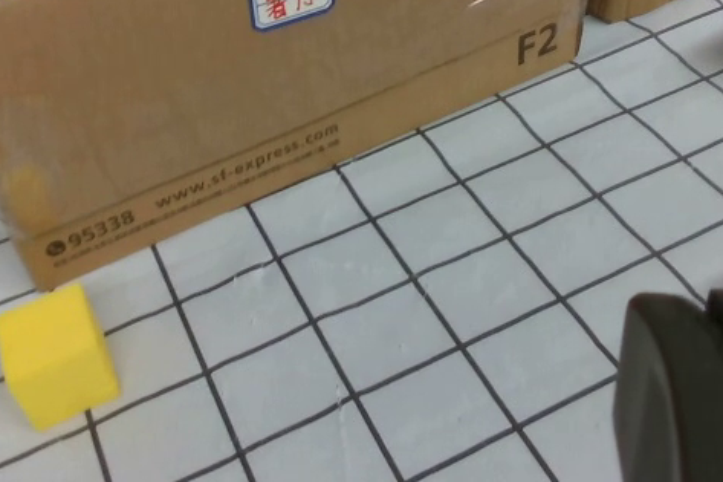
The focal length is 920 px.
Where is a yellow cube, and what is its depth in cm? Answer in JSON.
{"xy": [57, 366], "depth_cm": 35.5}
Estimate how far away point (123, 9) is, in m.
0.346
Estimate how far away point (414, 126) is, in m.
0.475
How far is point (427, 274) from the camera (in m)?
0.409
